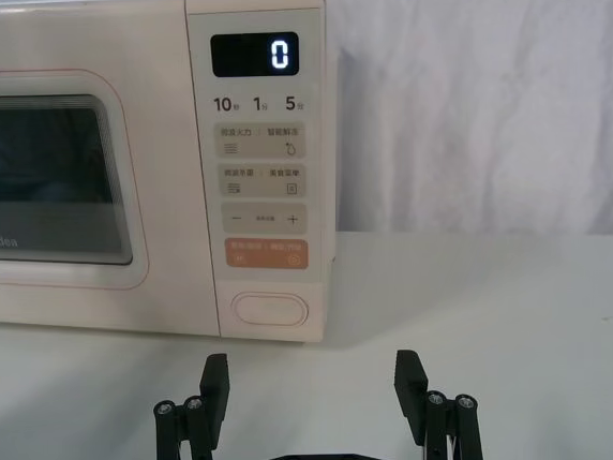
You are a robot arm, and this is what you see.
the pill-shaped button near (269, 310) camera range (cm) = 31.5
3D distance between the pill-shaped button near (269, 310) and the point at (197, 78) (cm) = 16.8
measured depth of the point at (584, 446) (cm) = 25.8
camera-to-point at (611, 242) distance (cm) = 51.2
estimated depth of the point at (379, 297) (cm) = 40.6
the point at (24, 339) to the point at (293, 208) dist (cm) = 26.0
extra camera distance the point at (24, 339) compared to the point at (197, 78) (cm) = 9.2
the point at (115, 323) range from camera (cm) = 33.7
